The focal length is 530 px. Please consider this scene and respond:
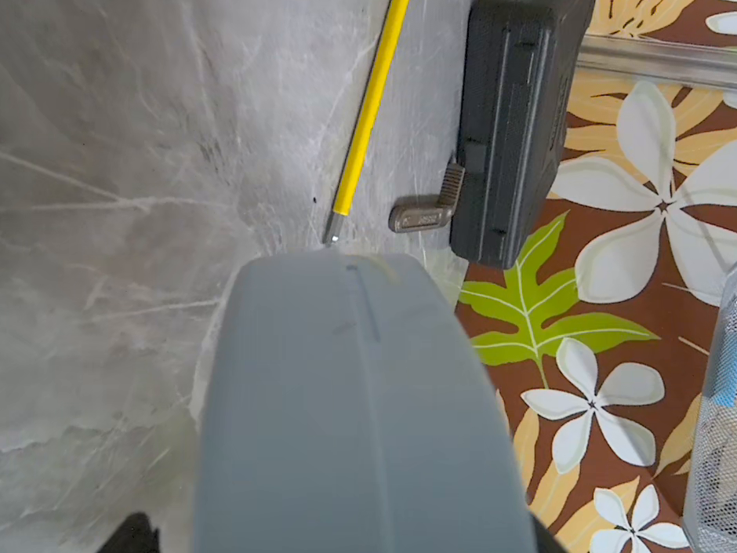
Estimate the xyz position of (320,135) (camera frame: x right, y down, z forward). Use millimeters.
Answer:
(-25, -66, 259)

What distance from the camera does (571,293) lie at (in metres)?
0.673

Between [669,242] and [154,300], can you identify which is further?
[669,242]

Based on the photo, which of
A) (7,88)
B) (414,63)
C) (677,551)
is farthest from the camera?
(677,551)

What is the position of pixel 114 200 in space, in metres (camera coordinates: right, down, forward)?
(-0.080, -0.022, 0.159)

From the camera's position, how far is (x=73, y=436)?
173 millimetres

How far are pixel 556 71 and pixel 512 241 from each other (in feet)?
0.475

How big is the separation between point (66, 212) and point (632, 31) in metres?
0.681

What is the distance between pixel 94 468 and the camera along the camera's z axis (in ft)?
0.609

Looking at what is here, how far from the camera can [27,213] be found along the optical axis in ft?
0.441

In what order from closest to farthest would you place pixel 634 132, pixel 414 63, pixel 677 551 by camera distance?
pixel 414 63 < pixel 677 551 < pixel 634 132

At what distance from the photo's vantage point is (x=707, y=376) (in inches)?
22.14

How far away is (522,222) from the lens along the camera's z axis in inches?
19.97

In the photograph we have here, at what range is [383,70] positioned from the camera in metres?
0.283

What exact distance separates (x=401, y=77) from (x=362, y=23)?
0.067 metres

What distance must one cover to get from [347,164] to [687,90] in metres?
0.560

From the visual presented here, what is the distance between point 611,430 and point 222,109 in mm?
603

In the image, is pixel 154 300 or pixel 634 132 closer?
pixel 154 300

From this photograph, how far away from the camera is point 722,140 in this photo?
0.638 meters

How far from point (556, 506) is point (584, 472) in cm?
5.0

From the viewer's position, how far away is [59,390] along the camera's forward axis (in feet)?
0.531

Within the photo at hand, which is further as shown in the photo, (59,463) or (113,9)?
(59,463)

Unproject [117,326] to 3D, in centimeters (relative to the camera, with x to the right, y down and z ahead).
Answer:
(-8.6, 1.6, 17.6)
